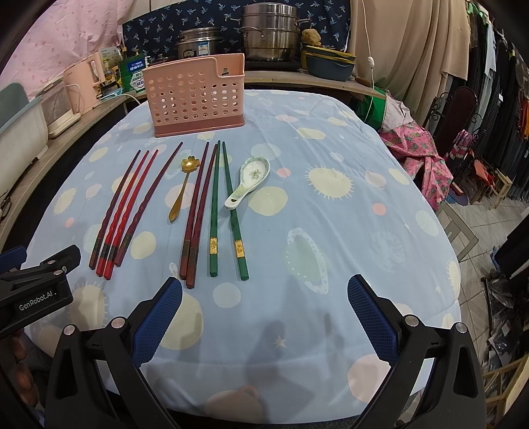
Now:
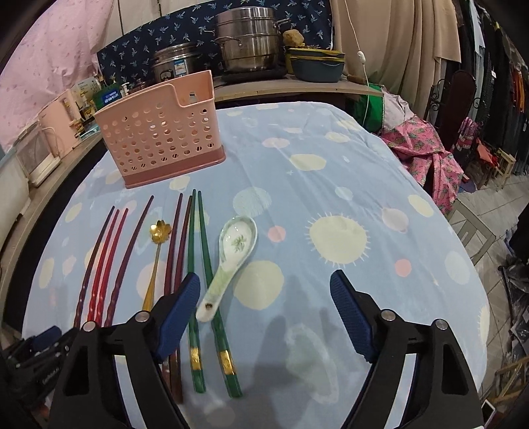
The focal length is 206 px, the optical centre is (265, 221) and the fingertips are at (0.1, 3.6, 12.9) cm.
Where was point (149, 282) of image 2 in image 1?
[177, 197]
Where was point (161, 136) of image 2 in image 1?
[197, 97]
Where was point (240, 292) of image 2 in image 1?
[253, 204]
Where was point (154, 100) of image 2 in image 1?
[198, 67]
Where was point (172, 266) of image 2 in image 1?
[199, 186]
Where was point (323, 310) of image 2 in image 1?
[316, 222]
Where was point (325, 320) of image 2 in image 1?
[318, 229]
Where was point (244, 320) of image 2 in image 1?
[255, 221]
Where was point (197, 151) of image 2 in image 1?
[224, 114]
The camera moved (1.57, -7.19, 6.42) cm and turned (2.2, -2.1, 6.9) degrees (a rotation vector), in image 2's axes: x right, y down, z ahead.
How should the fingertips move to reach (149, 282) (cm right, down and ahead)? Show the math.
In image 1: (177, 197)
Lens distortion: too large to triangulate
Depth ≈ 18.0 cm
Right of the camera ≈ -11.9 cm
Down from the camera ≈ 6.2 cm
Offset = (right, down, depth) - fingertips = (-11.9, 6.2, 18.0) - (0.1, 3.6, 12.9) = (-12.0, 2.6, 5.1) cm
Would the fingertips close on that exact spot? no
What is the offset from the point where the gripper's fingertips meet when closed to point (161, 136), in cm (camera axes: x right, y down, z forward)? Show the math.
In image 1: (197, 97)
Lens distortion: large, but it mostly cancels out here
With the camera's turn undone = (197, 97) rotated by (-2.2, 2.1, -6.9) degrees = (193, 117)
Parallax in x = 193 - 161 = 32 px
Pixels from centre = 193 - 265 = -72 px
Depth = (focal length × move right - pixels from centre × move ahead) / parallax = (206 × 1.57 - (-72) × 6.42) / 32 = (323.42 - (-462.24)) / 32 = 785.66 / 32 = 24.6 cm
Right of the camera ≈ -14.8 cm
Down from the camera ≈ -12.0 cm
Offset = (right, down, depth) - fingertips = (-14.8, -12.0, 24.6) - (0.1, 3.6, 12.9) = (-14.9, -15.6, 11.7) cm
Would the fingertips close on that exact spot? no
